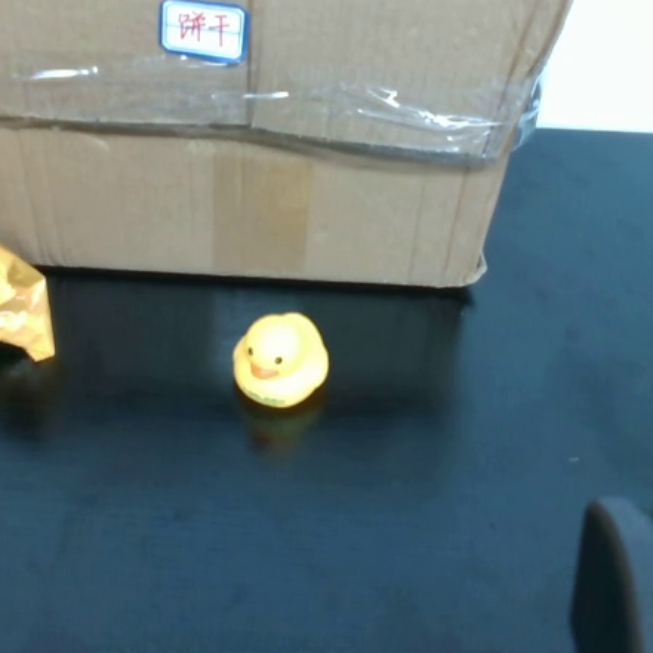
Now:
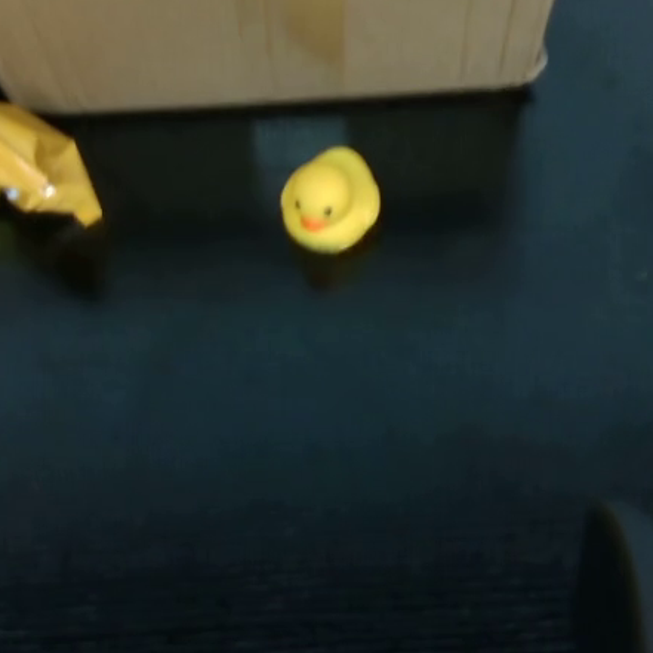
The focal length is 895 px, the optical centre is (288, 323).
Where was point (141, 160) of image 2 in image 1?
[102, 310]
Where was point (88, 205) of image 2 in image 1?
[43, 341]
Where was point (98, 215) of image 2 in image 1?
[50, 353]
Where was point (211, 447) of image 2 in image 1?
[132, 578]
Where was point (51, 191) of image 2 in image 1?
[11, 317]
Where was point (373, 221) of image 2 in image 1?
[321, 382]
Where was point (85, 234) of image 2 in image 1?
[34, 371]
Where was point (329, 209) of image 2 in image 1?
[280, 359]
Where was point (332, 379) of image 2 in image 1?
[267, 523]
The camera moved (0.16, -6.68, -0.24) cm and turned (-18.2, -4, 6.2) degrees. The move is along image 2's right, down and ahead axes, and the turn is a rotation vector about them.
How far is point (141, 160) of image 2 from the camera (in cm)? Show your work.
In image 1: (102, 310)
Lens distortion: small
Corrected for the turn = (102, 310) rotated by (18.2, 4, -6.2) degrees = (142, 35)
Shift in y = 35 - 160 = -125 px
Pixels from centre = 35 - 323 = -288 px
Depth = (focal length * move down - pixels from centre * move ahead) / shift = (895 * (-6.68) - (-288) * (-0.24)) / (-125) = (-5978.6 - 69.12) / (-125) = -6047.72 / (-125) = 48.4 cm
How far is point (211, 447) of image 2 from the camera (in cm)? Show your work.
In image 1: (132, 578)
Lens distortion: small
Corrected for the turn = (132, 578) rotated by (18.2, 4, -6.2) degrees = (213, 298)
Shift in y = 298 - 447 = -149 px
Pixels from centre = 298 - 323 = -25 px
Depth = (focal length * move down - pixels from centre * move ahead) / shift = (895 * (-6.68) - (-25) * (-0.24)) / (-149) = (-5978.6 - 6) / (-149) = -5984.6 / (-149) = 40.2 cm
